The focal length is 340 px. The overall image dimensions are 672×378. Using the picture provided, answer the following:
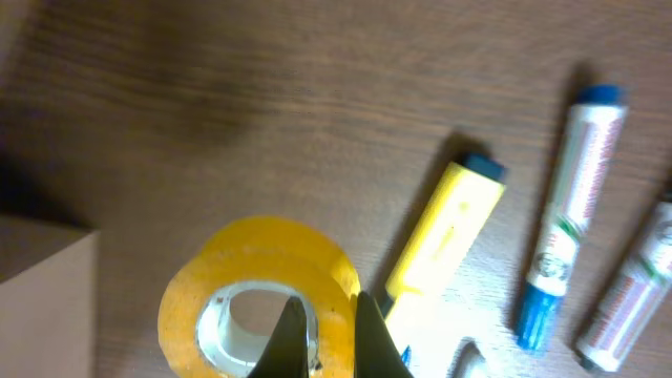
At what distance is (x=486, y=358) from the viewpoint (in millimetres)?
203

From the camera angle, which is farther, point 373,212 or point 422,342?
point 422,342

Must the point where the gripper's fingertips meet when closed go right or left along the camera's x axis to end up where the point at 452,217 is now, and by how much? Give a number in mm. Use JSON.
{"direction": "right", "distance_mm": 57}

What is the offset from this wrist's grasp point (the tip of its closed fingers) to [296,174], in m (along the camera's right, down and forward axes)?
(-0.018, -0.041, 0.077)

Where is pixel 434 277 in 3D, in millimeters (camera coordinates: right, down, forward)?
(51, 45, 170)

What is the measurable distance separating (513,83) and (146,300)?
0.738 ft

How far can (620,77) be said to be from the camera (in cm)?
15.8

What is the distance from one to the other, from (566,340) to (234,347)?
19.7 centimetres

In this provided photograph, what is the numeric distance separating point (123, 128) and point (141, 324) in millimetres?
114

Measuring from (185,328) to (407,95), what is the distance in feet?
0.429

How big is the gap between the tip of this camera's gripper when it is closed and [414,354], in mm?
134

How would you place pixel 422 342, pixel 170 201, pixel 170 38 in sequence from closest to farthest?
pixel 170 38 < pixel 170 201 < pixel 422 342

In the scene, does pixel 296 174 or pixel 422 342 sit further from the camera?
pixel 422 342

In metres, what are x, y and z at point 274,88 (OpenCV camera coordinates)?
(-0.027, -0.047, 0.160)

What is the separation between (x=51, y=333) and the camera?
0.170 m

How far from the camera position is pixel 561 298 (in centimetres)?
19.1

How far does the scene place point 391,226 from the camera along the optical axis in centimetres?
17.9

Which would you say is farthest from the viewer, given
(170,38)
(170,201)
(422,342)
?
(422,342)

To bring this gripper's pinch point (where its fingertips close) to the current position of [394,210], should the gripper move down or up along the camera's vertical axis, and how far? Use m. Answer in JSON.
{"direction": "up", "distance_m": 0.023}

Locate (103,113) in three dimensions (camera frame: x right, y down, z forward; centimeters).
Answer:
(-11.1, -3.6, 16.4)

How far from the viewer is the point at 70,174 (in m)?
0.172

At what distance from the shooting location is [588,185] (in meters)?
0.157

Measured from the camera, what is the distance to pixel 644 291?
0.173 m

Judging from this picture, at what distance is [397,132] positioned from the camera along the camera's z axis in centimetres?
16.6

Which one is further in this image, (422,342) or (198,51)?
(422,342)

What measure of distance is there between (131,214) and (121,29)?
0.090 m

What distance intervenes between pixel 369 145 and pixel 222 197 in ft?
0.261
